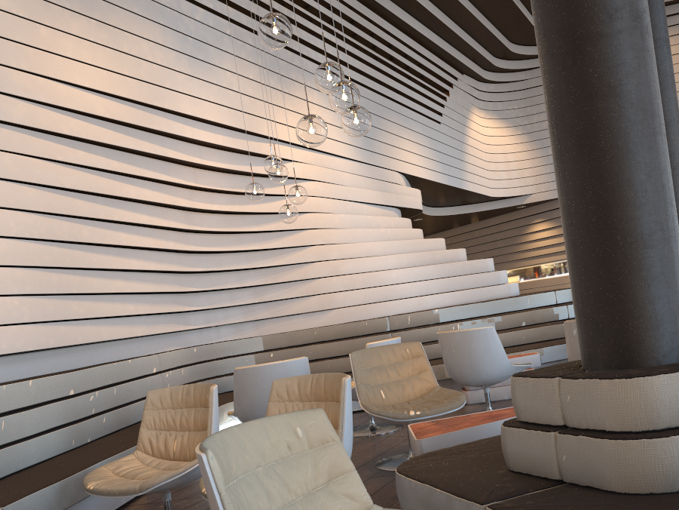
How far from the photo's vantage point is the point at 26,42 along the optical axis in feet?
14.7

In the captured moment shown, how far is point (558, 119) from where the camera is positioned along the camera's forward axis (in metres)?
2.41

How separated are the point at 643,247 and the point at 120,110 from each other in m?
4.07

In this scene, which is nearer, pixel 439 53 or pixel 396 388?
pixel 396 388

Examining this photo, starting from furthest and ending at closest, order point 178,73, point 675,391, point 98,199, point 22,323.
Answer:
1. point 178,73
2. point 98,199
3. point 22,323
4. point 675,391

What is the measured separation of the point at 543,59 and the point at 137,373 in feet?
13.8

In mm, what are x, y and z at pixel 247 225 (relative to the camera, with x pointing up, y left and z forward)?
(297, 936, 6809)

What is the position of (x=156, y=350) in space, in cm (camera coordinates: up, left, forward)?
(-87, 168, 600)

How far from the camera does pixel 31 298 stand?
4.24 m

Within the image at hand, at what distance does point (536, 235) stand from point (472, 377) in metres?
10.5

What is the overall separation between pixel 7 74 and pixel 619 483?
417 centimetres

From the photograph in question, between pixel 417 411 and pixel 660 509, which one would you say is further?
pixel 417 411

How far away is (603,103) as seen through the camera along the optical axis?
2.29 m

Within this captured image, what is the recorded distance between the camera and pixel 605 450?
80.5 inches

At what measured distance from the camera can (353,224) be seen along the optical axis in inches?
314

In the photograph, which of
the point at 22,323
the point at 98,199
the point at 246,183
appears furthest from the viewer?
the point at 246,183

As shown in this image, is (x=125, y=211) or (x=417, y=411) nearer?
(x=417, y=411)

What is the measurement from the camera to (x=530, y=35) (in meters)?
13.4

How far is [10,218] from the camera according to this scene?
4.17 metres

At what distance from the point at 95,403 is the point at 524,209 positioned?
1215 centimetres

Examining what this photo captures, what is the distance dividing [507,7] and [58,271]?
9826mm

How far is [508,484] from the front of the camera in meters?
2.29

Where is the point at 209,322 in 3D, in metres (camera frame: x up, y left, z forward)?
(-0.69, 1.34, 6.76)
